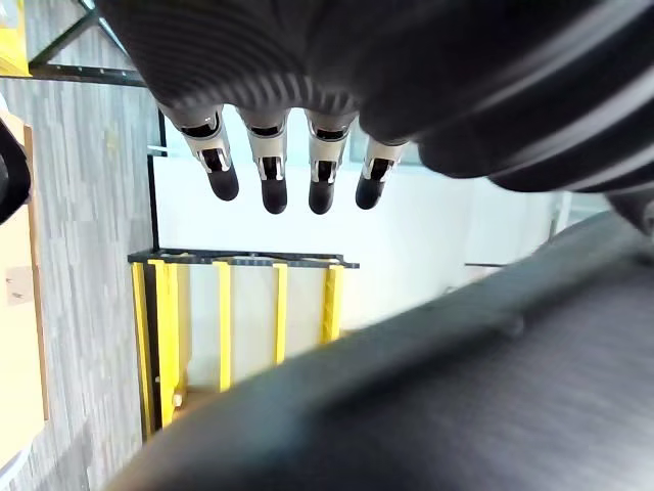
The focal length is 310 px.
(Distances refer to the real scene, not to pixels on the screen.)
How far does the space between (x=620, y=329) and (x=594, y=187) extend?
38 millimetres

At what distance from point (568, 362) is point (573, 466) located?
24 mm

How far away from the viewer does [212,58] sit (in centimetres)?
6.5

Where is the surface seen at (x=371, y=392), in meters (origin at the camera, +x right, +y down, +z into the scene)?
(0.010, 0.035, 0.078)

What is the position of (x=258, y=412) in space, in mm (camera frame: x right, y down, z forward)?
(-19, 41, 80)

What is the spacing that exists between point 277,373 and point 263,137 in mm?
93

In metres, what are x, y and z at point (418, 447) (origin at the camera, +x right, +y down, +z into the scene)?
(0.019, 0.042, 0.068)

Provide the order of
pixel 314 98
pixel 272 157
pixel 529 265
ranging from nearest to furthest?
1. pixel 314 98
2. pixel 529 265
3. pixel 272 157

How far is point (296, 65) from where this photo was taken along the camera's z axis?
69mm

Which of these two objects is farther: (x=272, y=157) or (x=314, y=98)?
(x=272, y=157)

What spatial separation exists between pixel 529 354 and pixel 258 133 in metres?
0.119

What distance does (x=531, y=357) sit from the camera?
0.078 m

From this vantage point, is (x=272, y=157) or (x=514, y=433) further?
(x=272, y=157)

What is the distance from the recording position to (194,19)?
0.057m

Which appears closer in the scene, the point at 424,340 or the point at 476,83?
the point at 476,83

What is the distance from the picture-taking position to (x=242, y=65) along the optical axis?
0.068 m

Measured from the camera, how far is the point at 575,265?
0.099 meters

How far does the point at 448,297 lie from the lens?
0.104 metres

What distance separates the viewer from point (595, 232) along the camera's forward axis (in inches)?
4.53

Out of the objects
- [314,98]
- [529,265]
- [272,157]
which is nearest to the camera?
[314,98]

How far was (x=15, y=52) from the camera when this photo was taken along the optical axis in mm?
729

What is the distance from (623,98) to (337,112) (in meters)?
0.067

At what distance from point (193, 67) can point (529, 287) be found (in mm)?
109
